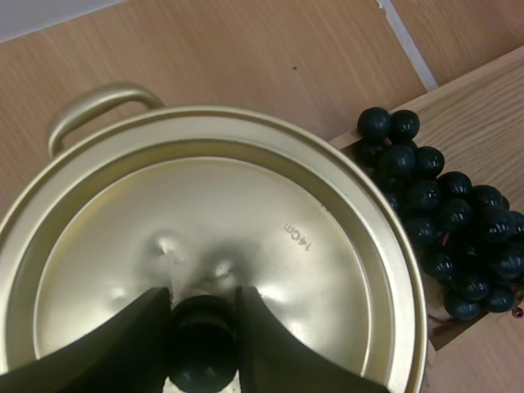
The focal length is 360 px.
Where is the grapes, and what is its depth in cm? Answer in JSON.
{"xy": [443, 224], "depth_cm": 21.3}
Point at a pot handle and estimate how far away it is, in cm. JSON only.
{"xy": [101, 104], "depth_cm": 13.5}
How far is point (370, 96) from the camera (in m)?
0.27
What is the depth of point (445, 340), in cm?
23.4
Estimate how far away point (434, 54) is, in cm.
28.5
